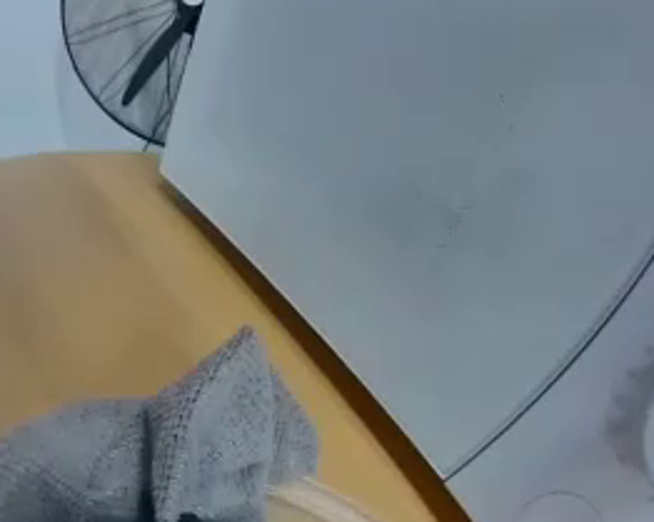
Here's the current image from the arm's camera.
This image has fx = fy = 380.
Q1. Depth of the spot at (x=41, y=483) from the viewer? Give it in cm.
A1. ~7.7 centimetres.

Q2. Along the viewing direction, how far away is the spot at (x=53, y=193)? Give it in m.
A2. ~0.264 metres.

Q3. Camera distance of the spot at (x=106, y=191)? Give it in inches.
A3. ~12.2 inches.

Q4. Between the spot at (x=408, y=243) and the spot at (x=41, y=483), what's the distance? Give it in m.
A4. ~0.184 metres.

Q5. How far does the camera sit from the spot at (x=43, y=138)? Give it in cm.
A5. ~98.4 centimetres.

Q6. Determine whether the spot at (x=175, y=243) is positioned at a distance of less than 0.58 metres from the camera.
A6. Yep.

